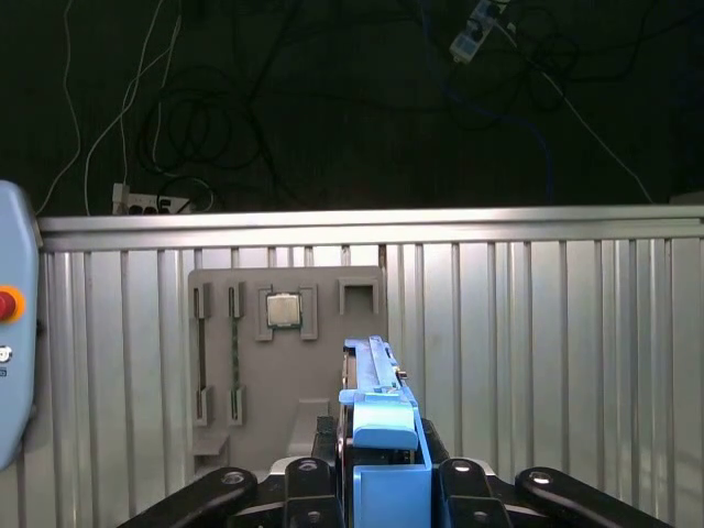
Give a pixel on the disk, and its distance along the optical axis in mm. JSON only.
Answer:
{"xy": [380, 410], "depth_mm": 133}

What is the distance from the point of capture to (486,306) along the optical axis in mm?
480

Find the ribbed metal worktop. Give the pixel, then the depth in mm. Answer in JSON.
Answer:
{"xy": [550, 352], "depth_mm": 482}

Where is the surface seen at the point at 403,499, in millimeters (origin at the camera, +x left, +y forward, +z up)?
(-14, 115, -61)

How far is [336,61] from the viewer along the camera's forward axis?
1.31m

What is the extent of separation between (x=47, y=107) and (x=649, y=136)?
185.1cm

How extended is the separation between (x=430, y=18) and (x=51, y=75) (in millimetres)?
1160

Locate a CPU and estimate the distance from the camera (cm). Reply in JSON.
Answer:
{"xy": [284, 311], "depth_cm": 45.3}

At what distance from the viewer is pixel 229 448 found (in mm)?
464

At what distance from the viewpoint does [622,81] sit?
1.34 m

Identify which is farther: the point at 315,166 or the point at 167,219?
the point at 315,166

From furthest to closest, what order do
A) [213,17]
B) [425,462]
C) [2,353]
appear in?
[213,17], [2,353], [425,462]

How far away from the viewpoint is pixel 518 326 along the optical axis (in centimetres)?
48.1

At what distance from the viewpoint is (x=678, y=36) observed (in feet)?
4.38

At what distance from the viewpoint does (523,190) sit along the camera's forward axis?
1340 mm

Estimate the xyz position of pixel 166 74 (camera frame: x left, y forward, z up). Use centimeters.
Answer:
(55.8, 129.9, 58.9)

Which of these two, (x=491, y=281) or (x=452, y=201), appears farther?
(x=452, y=201)

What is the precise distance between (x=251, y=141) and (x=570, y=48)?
102.0 centimetres

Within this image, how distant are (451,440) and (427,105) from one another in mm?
1096

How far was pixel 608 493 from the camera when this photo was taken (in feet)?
1.59
